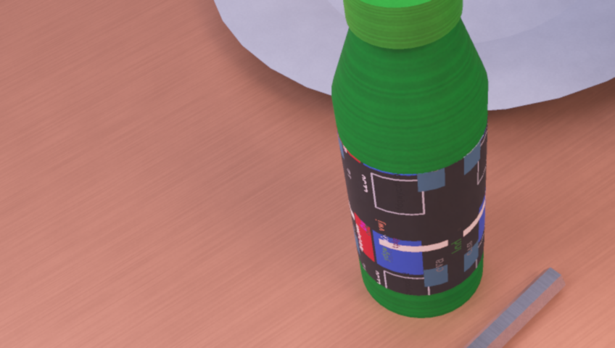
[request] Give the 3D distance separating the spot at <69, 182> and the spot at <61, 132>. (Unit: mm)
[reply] 31 mm.
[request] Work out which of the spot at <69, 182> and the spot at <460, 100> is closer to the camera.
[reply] The spot at <460, 100>.
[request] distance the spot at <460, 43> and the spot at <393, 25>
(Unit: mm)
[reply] 24 mm.
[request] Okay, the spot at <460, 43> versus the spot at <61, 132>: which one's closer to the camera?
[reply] The spot at <460, 43>.
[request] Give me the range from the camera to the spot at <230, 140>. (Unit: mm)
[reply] 365 mm.
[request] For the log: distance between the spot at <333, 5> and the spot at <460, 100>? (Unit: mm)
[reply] 190 mm.
